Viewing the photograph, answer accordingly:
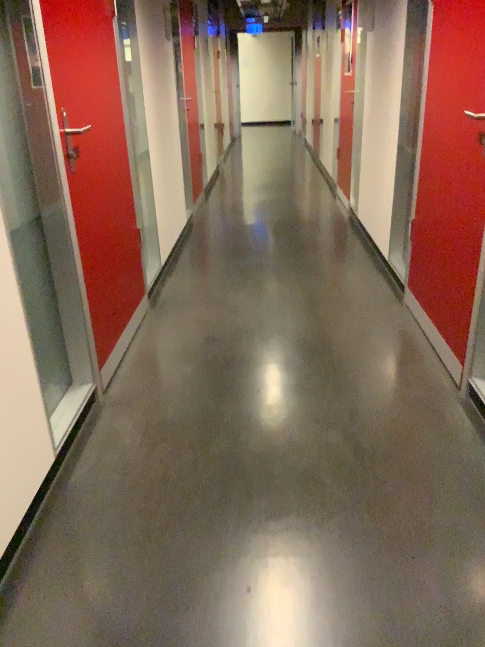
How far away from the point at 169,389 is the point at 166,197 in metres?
2.05

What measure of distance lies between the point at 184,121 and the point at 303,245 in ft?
4.95

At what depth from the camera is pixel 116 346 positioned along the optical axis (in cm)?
259

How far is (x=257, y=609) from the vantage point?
1.35m

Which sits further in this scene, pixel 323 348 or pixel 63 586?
pixel 323 348

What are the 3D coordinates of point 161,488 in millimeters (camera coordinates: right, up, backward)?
(-261, -560, -1768)

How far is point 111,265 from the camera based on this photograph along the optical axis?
2.48 meters

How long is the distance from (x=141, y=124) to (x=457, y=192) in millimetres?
1883

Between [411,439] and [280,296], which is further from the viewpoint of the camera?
[280,296]

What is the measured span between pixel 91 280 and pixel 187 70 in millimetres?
3073

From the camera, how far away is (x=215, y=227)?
4.78 m

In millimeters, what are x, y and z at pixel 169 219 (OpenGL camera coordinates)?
(-545, 728, -4082)

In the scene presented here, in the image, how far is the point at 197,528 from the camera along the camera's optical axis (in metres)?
1.60

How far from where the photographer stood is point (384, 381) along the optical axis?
91.8 inches

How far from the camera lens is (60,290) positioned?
2.04 m

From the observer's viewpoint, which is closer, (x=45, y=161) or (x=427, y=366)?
(x=45, y=161)

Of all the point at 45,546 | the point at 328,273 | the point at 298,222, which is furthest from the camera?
the point at 298,222

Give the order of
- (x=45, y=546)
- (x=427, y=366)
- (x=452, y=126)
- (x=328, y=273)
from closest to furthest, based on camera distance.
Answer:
(x=45, y=546) < (x=452, y=126) < (x=427, y=366) < (x=328, y=273)

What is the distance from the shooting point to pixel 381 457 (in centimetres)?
187

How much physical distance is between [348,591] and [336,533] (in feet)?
0.64

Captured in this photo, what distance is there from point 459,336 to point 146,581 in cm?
154

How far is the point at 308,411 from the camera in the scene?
7.05 feet

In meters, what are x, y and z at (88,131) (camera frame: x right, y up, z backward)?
(-0.62, 0.75, -2.19)
